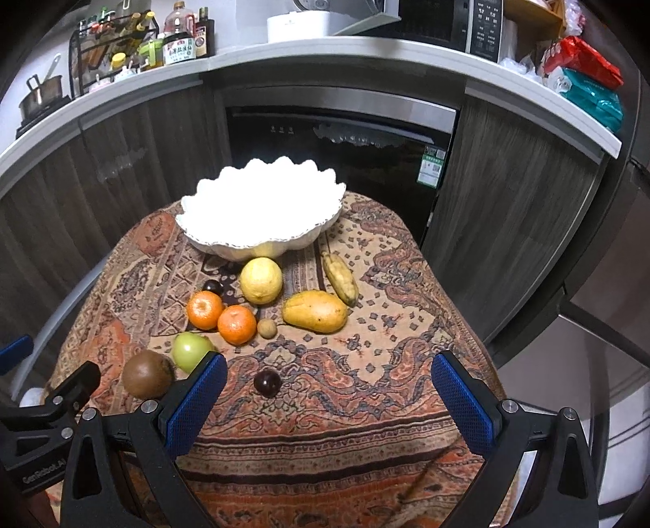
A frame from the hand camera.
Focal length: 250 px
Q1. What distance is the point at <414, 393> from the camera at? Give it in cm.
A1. Roughly 24.0 cm

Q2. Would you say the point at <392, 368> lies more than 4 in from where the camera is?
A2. Yes

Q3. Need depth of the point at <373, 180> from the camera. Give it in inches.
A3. Roughly 20.9 in

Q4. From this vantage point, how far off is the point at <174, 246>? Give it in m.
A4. Roughly 0.391 m

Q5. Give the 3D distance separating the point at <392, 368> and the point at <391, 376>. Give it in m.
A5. Roughly 0.011 m

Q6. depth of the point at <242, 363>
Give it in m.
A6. Roughly 0.261 m

